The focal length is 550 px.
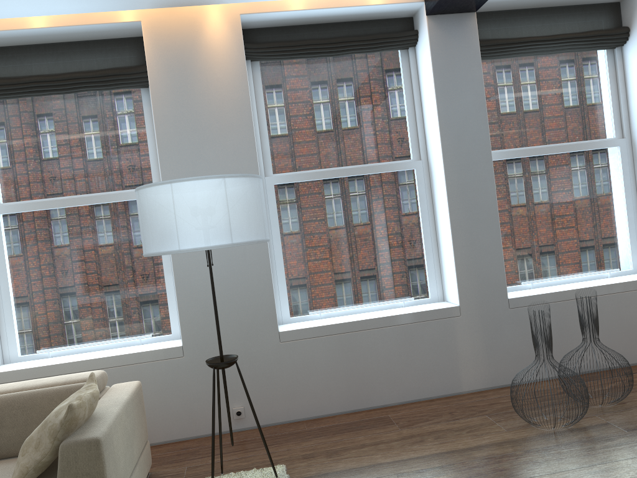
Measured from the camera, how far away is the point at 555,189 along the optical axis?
4.68 metres

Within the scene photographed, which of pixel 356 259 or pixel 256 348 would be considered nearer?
pixel 256 348

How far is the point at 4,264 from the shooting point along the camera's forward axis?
4.10m

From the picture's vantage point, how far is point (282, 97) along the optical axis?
441 cm

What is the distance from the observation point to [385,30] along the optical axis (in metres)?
4.43

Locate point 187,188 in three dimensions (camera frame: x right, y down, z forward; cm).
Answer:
(-65, -25, 274)

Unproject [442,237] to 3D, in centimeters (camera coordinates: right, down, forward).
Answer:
(99, -1, 441)

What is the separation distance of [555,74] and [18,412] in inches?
184

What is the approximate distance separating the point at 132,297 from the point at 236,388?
3.50ft

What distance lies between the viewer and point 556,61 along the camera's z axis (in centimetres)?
471

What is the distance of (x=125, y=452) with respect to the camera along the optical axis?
2.85 meters

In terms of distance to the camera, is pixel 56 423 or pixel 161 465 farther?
pixel 161 465

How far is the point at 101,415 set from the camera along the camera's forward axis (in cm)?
280

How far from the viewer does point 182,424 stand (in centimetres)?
396

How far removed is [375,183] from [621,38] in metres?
2.43

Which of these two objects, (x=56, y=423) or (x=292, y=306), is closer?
(x=56, y=423)

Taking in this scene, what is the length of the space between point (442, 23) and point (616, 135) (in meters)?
1.89

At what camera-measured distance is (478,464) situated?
3042 millimetres

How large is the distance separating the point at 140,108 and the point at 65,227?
3.52ft

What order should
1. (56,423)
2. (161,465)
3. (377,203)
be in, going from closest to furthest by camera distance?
(56,423)
(161,465)
(377,203)

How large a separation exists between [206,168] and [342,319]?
59.9 inches

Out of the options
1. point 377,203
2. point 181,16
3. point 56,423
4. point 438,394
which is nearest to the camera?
point 56,423

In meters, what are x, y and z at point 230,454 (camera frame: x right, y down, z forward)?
(-0.58, 1.41, 3.61)
